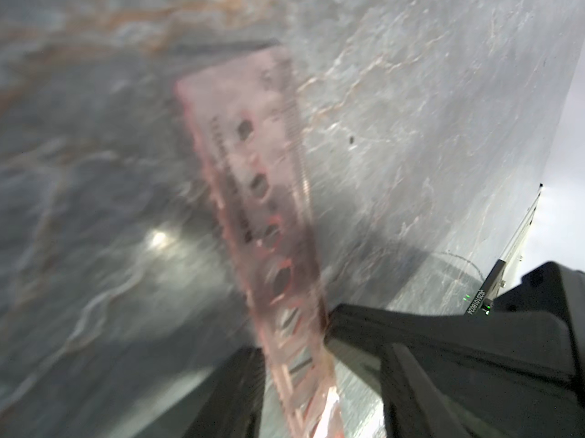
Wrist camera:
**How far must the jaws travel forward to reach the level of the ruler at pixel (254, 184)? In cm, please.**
0.7 centimeters

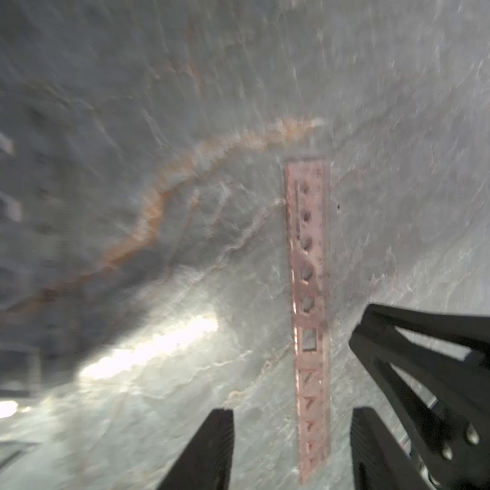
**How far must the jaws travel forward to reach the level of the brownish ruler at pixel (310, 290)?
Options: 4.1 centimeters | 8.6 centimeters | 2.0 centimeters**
8.6 centimeters

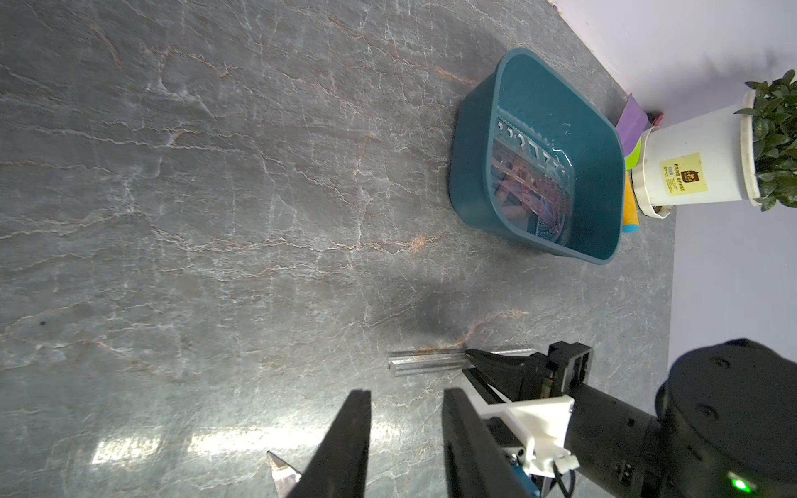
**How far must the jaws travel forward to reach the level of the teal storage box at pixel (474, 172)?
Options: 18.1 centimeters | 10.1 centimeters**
18.1 centimeters

